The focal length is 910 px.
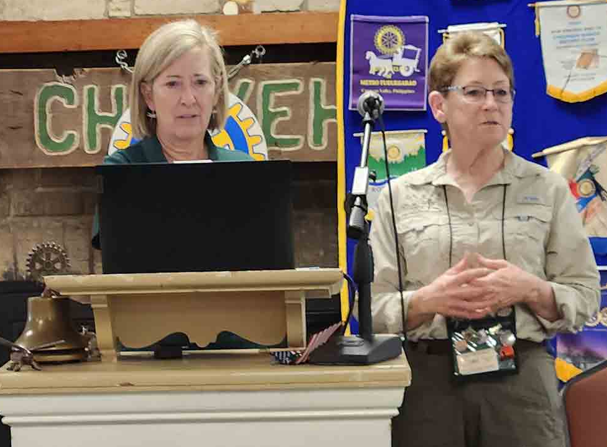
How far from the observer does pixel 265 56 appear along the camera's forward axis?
12.3ft

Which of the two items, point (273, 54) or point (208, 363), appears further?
point (273, 54)

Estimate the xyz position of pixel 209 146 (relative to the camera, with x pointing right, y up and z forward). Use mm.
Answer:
(-223, 184, 2171)

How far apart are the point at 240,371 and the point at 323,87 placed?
8.04 ft

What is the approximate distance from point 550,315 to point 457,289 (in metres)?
0.22

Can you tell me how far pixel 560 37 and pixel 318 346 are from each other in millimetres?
2127

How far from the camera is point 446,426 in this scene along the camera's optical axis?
6.55ft

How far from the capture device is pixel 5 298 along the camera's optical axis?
3.50 m

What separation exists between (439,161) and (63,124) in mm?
1979

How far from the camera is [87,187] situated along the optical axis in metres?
3.82

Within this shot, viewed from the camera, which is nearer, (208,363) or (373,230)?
(208,363)

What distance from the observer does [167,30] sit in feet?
6.57

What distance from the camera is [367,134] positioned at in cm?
168

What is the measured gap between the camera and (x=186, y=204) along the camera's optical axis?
4.92 ft

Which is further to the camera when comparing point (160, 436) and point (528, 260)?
point (528, 260)

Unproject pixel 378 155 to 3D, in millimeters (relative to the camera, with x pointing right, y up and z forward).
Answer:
(271, 243, 3278)

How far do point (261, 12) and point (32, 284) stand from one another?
1.44 meters

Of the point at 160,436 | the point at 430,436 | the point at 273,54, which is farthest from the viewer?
the point at 273,54

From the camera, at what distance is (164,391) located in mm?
1347

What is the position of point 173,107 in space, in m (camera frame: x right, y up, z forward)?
(-0.29, 0.26, 2.04)

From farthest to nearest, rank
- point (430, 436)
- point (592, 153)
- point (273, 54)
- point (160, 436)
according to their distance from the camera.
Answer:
point (273, 54)
point (592, 153)
point (430, 436)
point (160, 436)

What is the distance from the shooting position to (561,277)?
2060mm

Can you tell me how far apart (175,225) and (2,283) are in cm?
225
